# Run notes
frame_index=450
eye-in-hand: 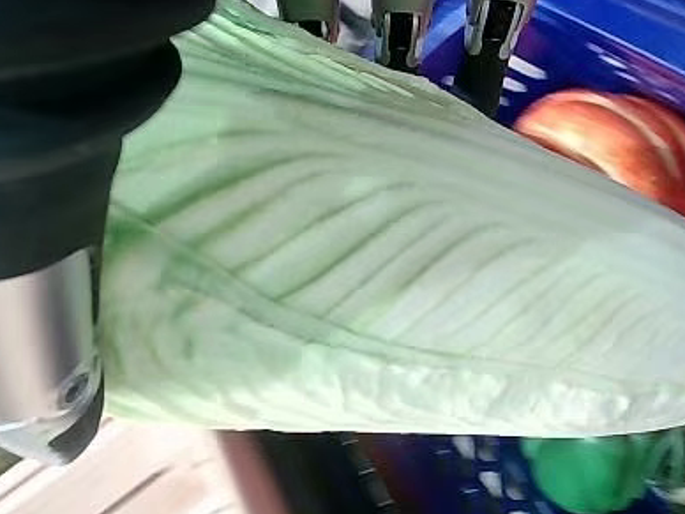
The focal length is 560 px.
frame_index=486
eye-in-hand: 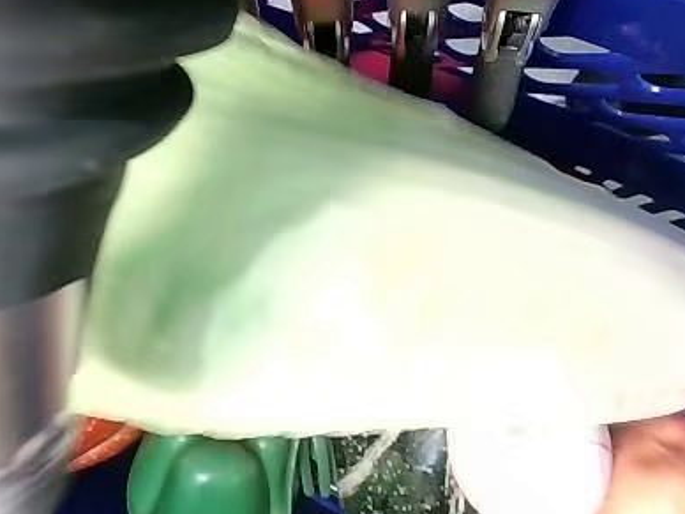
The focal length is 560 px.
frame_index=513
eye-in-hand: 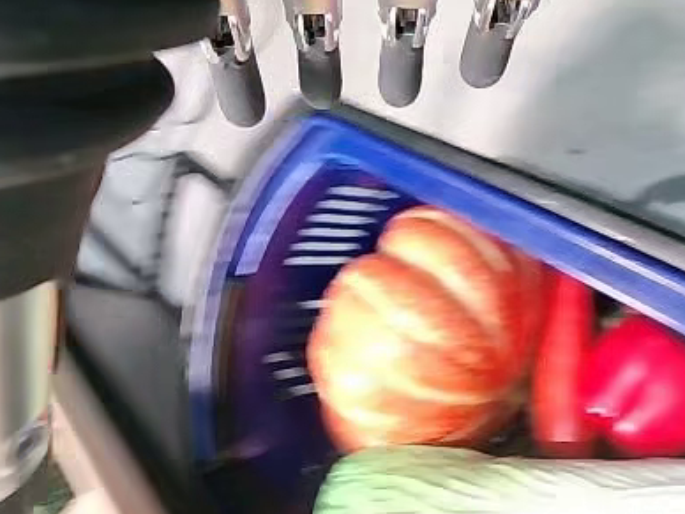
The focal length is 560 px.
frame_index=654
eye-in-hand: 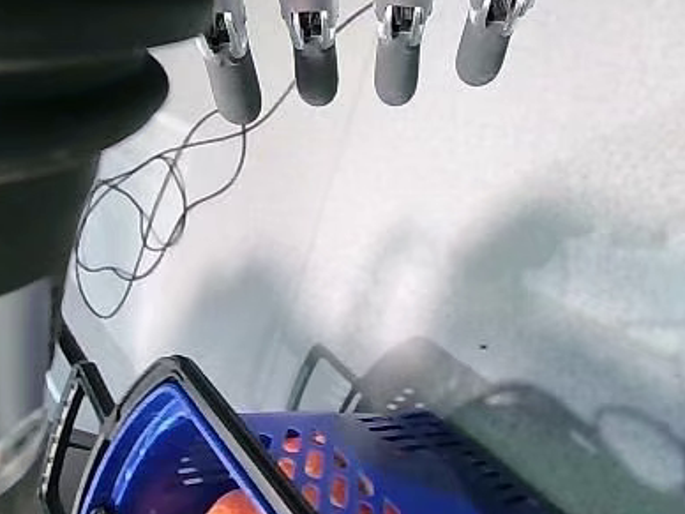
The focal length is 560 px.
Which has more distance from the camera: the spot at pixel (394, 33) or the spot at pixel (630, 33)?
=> the spot at pixel (630, 33)
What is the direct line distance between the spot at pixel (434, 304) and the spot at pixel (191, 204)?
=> 673 mm
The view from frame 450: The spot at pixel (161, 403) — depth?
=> 105 mm
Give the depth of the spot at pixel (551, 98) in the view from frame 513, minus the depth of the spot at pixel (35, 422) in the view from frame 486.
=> 602 mm
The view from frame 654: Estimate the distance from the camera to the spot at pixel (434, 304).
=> 741 mm
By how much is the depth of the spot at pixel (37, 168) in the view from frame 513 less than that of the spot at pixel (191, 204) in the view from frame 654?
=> 1156 mm
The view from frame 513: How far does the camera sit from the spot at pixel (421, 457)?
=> 398 mm
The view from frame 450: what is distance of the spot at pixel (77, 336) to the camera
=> 76 mm
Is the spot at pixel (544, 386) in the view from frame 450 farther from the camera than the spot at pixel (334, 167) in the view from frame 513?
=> no
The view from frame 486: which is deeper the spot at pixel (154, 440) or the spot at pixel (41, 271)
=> the spot at pixel (154, 440)
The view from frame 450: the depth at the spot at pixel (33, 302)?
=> 67 mm
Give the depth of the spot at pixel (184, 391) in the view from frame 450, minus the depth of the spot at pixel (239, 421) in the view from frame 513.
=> -404 mm
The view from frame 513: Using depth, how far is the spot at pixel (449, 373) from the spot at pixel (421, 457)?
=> 62 mm
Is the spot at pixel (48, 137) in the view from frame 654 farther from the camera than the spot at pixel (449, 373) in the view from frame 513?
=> no
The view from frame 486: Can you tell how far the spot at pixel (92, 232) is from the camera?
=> 69 mm
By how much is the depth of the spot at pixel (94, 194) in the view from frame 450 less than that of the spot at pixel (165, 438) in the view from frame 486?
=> 217 mm
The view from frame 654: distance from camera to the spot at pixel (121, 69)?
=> 63 mm
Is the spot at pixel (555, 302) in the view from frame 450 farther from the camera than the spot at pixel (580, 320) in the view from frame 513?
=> no
